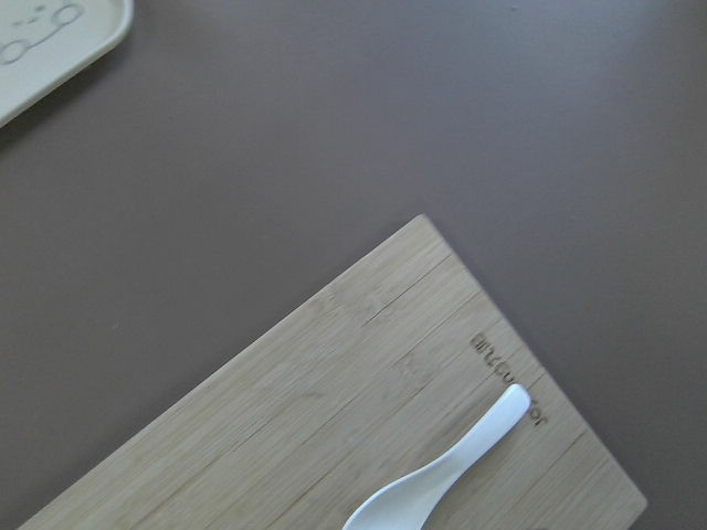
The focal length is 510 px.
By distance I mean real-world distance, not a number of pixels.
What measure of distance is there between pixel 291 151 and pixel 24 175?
166mm

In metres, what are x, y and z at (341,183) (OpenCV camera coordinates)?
(-0.008, -0.058, 0.352)

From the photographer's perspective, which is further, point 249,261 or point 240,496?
point 249,261

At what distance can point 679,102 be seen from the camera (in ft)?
1.36

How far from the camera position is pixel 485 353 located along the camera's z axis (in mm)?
327

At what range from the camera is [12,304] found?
30.2 cm

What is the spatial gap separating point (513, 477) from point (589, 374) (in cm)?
9.4

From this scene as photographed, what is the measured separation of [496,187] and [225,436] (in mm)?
247

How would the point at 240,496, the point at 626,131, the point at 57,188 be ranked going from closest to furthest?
1. the point at 240,496
2. the point at 57,188
3. the point at 626,131

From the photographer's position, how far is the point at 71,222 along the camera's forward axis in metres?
0.32

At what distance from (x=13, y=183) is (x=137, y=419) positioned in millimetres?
163

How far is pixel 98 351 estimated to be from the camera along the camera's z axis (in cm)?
30.5

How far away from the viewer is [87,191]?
32.2 cm

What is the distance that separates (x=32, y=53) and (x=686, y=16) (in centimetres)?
50.7

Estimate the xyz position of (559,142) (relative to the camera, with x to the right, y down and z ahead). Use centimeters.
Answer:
(15.5, -9.5, 38.8)

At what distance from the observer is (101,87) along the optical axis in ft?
1.10

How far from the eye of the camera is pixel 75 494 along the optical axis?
0.896 ft

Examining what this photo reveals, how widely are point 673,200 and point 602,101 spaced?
0.09m

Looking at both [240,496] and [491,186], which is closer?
[240,496]

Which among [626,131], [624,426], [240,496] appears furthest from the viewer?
[626,131]

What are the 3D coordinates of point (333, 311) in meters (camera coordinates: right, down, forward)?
(-0.013, 0.027, 0.316)

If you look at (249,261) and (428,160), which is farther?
(428,160)

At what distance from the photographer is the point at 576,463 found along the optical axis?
324 millimetres
